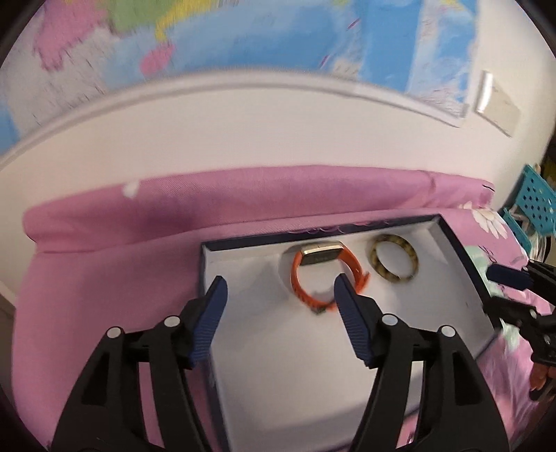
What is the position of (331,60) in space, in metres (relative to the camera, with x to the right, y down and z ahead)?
(0.051, -0.163, 0.162)

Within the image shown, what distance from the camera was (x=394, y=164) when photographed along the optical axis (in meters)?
0.274

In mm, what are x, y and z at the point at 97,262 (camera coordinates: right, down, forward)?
(-202, 42, 170)

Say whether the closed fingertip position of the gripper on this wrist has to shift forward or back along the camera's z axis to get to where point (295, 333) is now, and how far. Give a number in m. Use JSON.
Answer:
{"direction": "forward", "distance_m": 0.027}

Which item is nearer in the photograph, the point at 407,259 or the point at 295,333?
the point at 295,333

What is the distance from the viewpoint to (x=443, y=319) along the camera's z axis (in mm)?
165

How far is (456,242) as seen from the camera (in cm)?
20.6

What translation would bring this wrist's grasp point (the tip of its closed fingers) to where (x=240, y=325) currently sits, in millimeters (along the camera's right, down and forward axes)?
(-32, 47, 28)

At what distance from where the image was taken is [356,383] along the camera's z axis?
0.424ft

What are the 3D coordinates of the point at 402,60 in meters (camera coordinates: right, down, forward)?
(0.141, -0.189, 0.160)

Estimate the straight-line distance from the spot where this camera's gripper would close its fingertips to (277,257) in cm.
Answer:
7.3

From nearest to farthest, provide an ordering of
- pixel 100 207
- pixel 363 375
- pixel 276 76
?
1. pixel 363 375
2. pixel 276 76
3. pixel 100 207

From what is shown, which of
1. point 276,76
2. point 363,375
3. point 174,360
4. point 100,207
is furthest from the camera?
point 100,207

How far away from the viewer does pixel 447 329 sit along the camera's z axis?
6.0cm

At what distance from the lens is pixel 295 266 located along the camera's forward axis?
0.593ft

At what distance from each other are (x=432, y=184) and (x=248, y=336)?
13.71 inches

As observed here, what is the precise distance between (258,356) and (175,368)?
0.109 m

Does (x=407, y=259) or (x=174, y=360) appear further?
(x=407, y=259)

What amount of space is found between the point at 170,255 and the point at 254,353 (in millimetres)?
118

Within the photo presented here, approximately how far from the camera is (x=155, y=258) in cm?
18.1

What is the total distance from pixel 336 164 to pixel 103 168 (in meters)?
0.298

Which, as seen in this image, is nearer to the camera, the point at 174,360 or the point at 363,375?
the point at 174,360

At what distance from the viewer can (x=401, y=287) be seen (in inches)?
7.50

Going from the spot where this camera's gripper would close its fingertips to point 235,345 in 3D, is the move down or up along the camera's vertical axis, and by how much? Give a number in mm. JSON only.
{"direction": "down", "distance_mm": 60}

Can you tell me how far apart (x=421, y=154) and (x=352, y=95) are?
0.163 meters

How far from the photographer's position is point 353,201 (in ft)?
0.896

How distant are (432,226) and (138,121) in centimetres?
38.4
